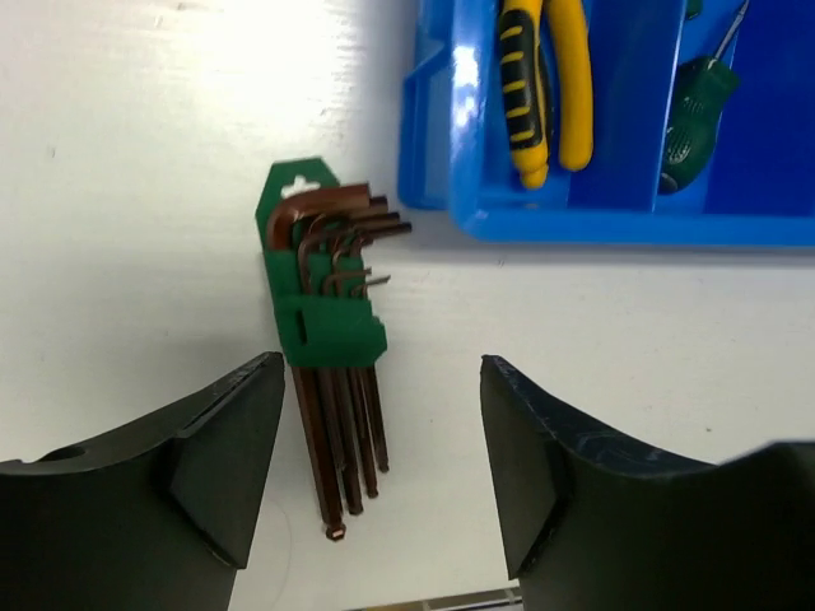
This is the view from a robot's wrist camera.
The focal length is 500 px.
### From the camera's perspective, is 'to the right of the green-handled screwdriver at (706,85)' a wrong description of where the yellow-handled pliers at (525,77) is?
Yes

### Coming at the yellow-handled pliers at (525,77) from the same side as the green-handled screwdriver at (706,85): is that the right or left in the camera image?
Right

